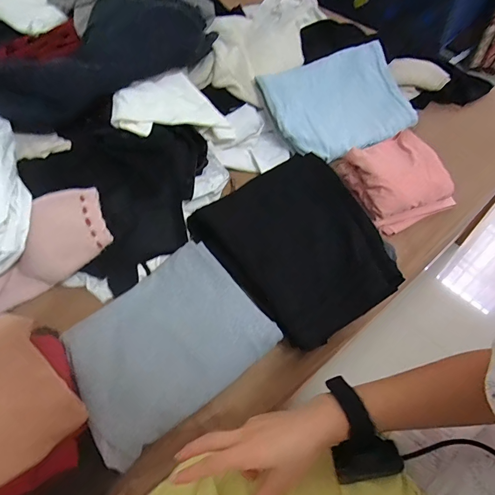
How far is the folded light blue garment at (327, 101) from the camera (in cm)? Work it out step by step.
Edges: (277, 130), (396, 81)
True size ≈ 27.8 cm
Size in the image = sqrt((396 - 277)^2 + (130 - 81)^2) = 129 px
Focal length ≈ 360 px
Distance from the camera = focal length * true size / size in the image = 360 * 27.8 / 129 = 77.6 cm
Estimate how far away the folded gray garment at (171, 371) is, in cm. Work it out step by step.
Edges: (96, 446), (260, 310)
True size ≈ 30.5 cm
Size in the image = sqrt((260 - 96)^2 + (446 - 310)^2) = 213 px
Distance from the camera = focal length * true size / size in the image = 360 * 30.5 / 213 = 51.5 cm
